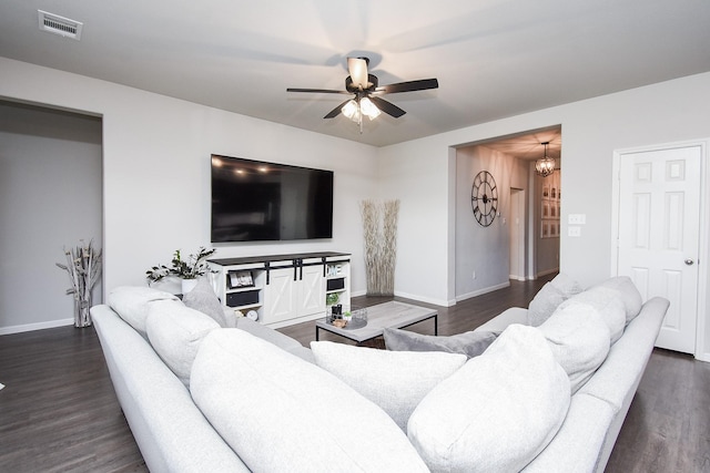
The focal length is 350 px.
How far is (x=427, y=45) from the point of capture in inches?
106

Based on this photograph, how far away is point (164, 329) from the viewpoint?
128 centimetres

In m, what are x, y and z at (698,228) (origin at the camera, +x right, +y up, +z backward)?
(3.15, 0.07, -3.19)

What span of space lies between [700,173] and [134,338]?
4546mm

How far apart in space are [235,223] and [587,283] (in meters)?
4.08

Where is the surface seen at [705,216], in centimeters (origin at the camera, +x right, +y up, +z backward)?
(317, 18, -314)

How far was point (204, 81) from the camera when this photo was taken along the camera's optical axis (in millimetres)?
3391

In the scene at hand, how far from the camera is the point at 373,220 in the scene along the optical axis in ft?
19.2

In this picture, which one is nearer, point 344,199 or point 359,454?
point 359,454

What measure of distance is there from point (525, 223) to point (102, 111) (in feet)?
24.6

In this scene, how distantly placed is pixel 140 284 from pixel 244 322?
1.80 m

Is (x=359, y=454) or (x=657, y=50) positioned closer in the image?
(x=359, y=454)

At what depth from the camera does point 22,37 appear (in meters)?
2.64

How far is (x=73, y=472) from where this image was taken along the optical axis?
5.48ft

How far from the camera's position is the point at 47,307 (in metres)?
3.82

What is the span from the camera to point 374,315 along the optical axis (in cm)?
312

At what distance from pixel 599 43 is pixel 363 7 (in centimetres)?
188

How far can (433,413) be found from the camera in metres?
0.73

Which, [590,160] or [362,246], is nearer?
[590,160]

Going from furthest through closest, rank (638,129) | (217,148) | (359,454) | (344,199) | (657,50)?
(344,199) > (217,148) > (638,129) > (657,50) > (359,454)

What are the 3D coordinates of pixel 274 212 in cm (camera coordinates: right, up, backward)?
(-106, 32, -457)

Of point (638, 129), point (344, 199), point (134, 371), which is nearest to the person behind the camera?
point (134, 371)

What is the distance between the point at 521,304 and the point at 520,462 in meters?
5.03
